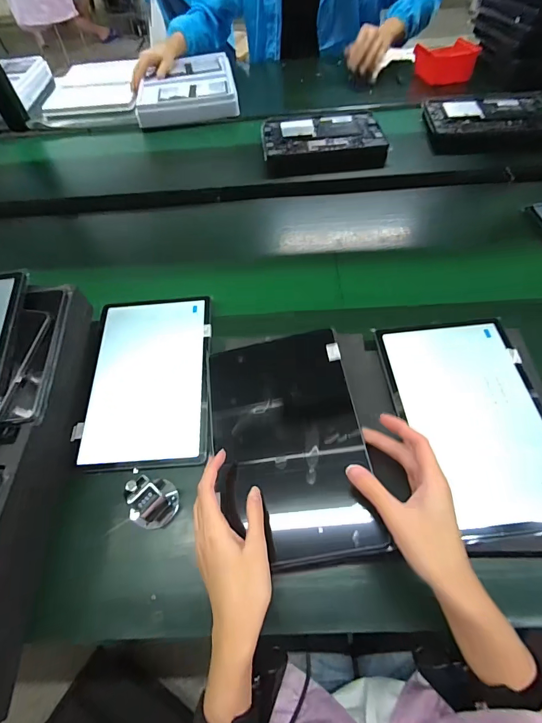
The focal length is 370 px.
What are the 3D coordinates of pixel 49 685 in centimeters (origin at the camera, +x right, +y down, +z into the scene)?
(-59.1, 86.6, 98.3)

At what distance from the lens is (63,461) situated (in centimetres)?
42.1

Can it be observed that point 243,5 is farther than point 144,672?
Yes

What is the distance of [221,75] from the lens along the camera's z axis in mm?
1049

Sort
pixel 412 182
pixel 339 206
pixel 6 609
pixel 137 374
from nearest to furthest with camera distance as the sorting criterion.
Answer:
pixel 6 609 → pixel 137 374 → pixel 412 182 → pixel 339 206

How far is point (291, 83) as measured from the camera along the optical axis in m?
1.158

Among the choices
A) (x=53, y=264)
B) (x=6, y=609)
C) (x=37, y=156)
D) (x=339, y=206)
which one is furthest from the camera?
(x=53, y=264)

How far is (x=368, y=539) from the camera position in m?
0.349

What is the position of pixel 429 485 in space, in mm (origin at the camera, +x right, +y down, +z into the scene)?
(136, 107, 317)

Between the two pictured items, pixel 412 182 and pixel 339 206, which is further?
pixel 339 206

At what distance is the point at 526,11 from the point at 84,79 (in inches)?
50.94

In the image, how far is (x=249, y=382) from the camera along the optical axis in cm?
45.9

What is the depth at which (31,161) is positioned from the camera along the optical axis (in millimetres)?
1005

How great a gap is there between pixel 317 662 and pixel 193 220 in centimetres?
103.9

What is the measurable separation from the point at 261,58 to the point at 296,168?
26.25 inches

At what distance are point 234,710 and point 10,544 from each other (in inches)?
9.45

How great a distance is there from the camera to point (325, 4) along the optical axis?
3.611 ft

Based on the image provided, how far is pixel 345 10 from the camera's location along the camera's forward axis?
1125 mm

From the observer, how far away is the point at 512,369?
1.488ft

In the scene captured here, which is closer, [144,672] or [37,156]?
[144,672]

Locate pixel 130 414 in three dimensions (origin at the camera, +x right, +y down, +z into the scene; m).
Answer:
(-0.190, 0.071, 0.498)

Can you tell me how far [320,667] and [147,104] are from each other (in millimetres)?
1216

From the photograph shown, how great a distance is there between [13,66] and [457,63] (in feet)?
4.199
